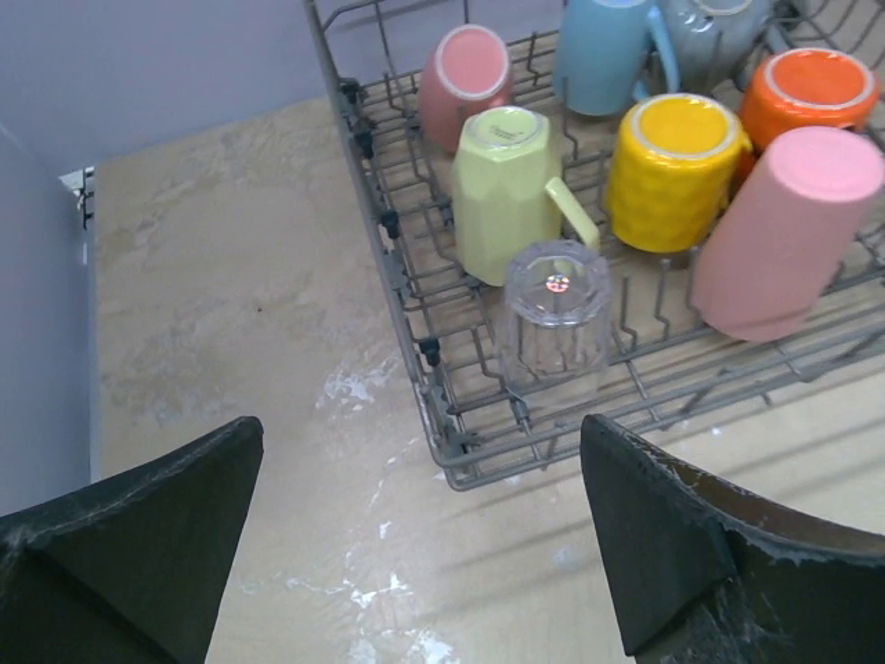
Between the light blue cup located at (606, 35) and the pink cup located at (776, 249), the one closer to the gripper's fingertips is the pink cup.
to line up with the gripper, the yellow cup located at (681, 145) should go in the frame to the left.
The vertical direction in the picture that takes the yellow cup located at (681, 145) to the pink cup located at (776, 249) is down.
